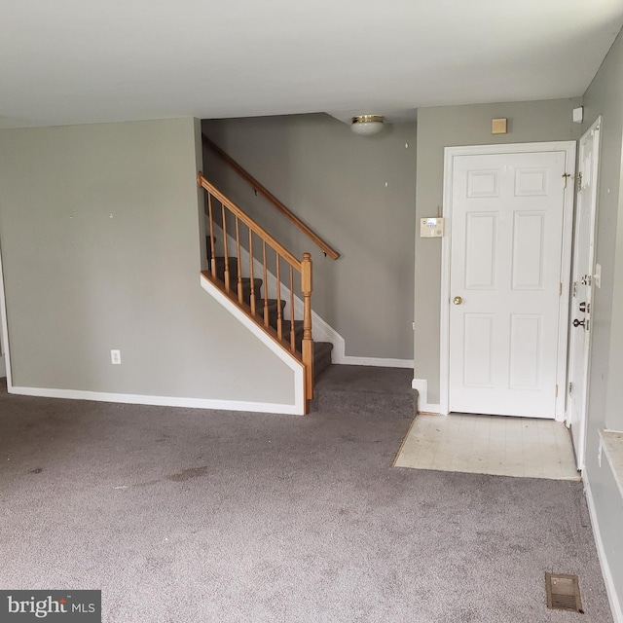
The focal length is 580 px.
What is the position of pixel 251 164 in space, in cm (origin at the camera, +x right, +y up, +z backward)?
(-53, 129, -514)

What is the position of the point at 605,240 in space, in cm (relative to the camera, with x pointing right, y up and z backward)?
(133, 32, -263)

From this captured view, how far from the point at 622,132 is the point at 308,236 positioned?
118 inches

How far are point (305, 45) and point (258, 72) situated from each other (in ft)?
1.65

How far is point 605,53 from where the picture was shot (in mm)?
2701

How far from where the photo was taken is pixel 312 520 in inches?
108

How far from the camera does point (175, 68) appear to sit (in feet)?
9.62

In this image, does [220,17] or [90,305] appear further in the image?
[90,305]

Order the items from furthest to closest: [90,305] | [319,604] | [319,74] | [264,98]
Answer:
[90,305], [264,98], [319,74], [319,604]

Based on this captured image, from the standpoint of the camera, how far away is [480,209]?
3945mm

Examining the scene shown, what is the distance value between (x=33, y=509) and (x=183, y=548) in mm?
904

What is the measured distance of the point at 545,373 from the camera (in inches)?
156

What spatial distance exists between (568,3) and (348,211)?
293cm

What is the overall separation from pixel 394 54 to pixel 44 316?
3519 mm

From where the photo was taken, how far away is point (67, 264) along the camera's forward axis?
466 centimetres

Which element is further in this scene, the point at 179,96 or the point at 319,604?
the point at 179,96

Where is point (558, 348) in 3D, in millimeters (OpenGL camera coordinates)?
(1656, -251, -3918)

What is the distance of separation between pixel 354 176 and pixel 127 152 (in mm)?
1829

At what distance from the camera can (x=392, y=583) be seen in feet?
7.38

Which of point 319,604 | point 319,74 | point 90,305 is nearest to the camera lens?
point 319,604

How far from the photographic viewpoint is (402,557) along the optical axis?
7.96ft

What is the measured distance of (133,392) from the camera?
15.3ft

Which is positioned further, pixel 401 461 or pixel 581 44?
pixel 401 461
